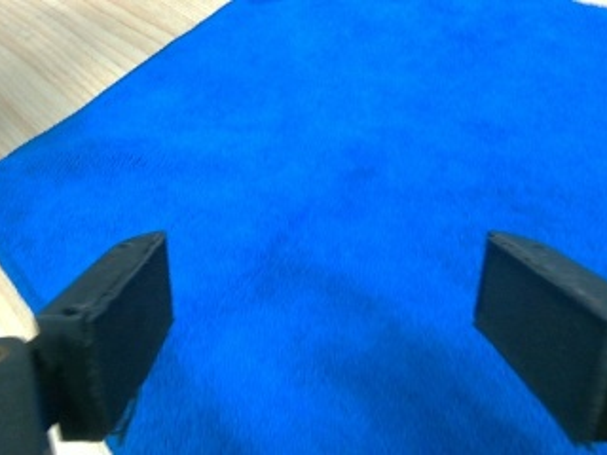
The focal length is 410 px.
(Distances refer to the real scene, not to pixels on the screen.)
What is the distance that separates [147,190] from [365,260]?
10.5 cm

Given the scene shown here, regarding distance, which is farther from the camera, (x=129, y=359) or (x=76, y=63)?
(x=76, y=63)

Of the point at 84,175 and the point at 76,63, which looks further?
the point at 76,63

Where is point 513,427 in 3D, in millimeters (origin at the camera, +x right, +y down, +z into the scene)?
(61, 58, 121)

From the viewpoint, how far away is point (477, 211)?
160mm

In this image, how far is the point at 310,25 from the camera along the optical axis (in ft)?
0.785

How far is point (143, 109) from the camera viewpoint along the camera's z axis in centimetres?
22.1

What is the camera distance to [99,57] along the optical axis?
0.842 feet

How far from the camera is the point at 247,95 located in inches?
8.41

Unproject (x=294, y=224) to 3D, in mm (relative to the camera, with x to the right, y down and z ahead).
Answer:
(-4, -1, 166)

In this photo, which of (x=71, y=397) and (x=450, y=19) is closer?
(x=71, y=397)

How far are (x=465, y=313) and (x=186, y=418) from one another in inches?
3.88

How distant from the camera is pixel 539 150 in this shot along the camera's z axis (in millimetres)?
171

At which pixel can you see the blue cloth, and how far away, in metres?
(382, 171), 0.175 metres

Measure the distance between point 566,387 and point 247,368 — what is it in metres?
0.095

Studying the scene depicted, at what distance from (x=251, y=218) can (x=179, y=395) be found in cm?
7.2

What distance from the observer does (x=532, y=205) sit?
0.158 meters

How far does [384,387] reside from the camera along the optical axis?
0.131 m
